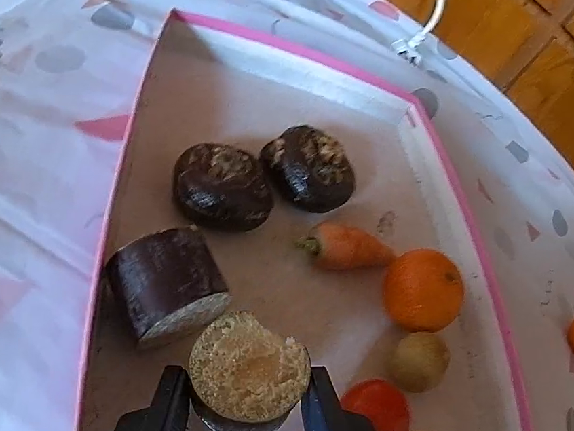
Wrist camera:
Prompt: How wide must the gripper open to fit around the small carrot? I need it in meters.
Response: I'd say 0.019m.

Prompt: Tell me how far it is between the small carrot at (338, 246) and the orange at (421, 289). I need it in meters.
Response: Approximately 0.040m.

